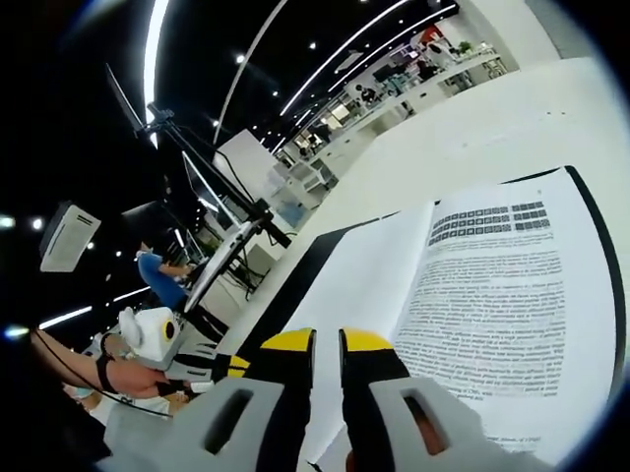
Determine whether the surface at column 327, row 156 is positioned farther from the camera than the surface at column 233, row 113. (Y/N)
N
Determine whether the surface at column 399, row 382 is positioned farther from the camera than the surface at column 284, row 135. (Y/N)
N
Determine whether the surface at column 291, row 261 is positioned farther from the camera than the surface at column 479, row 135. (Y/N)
Y
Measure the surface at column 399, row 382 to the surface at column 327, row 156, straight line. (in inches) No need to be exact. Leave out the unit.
114
